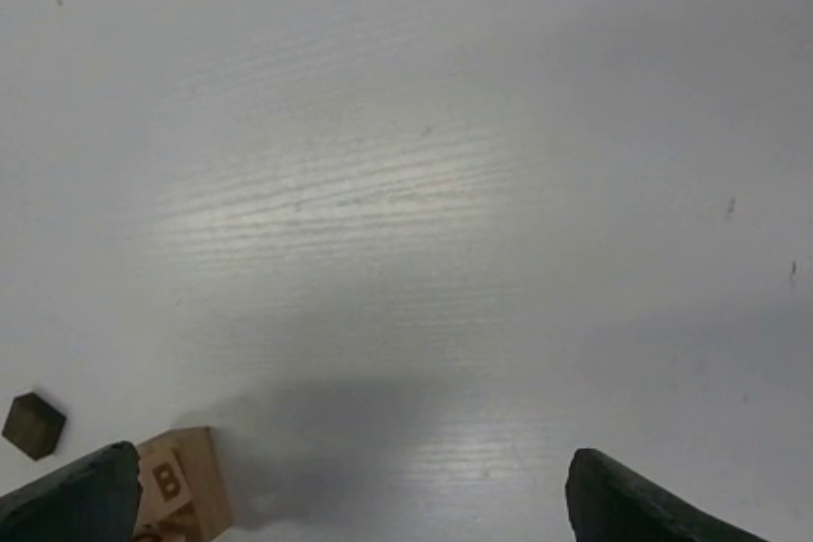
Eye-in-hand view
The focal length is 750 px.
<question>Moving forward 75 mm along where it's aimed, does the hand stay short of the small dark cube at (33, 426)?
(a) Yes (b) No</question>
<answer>(a)</answer>
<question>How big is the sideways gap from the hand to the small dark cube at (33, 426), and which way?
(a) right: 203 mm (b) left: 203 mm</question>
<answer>(b)</answer>
